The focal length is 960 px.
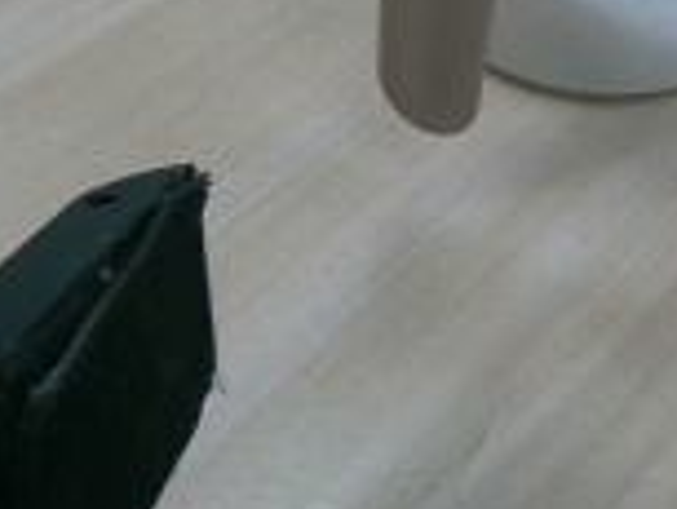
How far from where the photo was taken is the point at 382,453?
151 mm

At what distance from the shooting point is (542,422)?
151 millimetres

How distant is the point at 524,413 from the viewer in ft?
0.498

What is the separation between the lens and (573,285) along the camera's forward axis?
163mm

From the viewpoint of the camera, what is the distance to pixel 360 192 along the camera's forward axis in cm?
17.6

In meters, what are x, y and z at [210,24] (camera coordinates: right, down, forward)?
(-0.026, -0.047, 0.199)

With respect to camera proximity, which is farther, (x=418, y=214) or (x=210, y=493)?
(x=418, y=214)

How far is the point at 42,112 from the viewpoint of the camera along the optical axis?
189 mm

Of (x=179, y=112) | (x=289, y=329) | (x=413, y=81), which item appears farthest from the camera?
(x=179, y=112)

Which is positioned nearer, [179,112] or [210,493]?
[210,493]

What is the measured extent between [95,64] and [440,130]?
0.080 m

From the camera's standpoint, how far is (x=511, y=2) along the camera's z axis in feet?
0.555

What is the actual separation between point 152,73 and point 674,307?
0.108m

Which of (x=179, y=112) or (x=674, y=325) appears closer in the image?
(x=674, y=325)

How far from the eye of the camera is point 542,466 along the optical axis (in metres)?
0.147

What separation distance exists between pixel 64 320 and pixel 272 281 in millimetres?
94

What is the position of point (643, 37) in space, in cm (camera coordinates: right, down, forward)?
(5.7, -4.0, 16.9)

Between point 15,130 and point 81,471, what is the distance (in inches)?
4.92

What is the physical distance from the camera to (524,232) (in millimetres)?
169

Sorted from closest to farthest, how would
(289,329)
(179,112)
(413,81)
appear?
(413,81) < (289,329) < (179,112)

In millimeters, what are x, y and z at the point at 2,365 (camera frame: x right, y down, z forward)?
(-21, 7, 67)

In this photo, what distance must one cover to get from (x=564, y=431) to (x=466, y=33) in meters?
0.064
